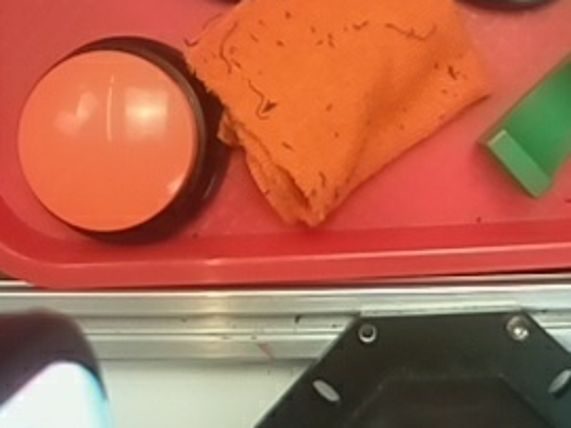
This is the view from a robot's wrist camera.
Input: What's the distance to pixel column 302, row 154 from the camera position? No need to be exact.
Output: ~27 cm
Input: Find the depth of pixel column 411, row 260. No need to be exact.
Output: ~29 cm
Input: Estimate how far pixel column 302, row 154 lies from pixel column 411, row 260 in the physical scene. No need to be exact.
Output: ~6 cm
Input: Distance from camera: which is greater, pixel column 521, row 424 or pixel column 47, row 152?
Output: pixel column 47, row 152
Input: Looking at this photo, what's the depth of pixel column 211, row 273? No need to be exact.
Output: ~30 cm
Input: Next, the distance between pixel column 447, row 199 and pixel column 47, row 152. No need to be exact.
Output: ~16 cm
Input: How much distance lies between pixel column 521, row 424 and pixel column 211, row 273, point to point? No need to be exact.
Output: ~13 cm
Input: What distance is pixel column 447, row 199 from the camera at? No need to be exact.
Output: ~30 cm
